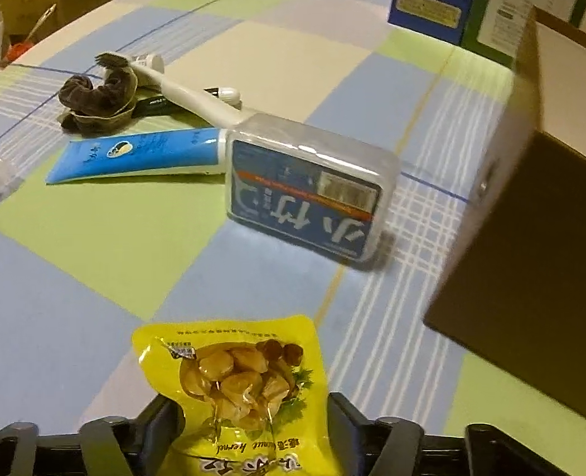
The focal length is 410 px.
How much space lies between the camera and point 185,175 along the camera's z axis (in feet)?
0.826

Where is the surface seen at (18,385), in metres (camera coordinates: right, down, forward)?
(-0.126, 0.064, 0.153)

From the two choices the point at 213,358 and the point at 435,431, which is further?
the point at 435,431

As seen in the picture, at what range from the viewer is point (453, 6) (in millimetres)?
407

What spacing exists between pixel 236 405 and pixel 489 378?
0.128 m

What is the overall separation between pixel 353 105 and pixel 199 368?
0.249 m

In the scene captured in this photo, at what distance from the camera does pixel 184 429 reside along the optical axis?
126 mm

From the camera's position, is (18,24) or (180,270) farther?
(18,24)

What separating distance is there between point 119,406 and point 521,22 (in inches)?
20.35

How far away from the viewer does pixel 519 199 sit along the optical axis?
0.128 metres

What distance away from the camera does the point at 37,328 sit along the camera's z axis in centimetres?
17.4

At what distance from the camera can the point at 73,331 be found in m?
0.176

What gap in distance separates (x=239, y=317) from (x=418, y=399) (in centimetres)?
9.1

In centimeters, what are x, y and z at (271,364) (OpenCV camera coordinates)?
(-0.7, 4.5, 14.4)

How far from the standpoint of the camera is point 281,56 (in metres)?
0.366

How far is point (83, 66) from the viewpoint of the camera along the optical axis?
347 millimetres

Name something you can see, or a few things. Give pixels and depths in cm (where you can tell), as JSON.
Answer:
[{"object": "clear toothpick box", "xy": [307, 203]}, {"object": "yellow chestnut snack packet", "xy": [245, 407], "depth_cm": 13.3}]

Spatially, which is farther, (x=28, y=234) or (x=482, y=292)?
(x=28, y=234)
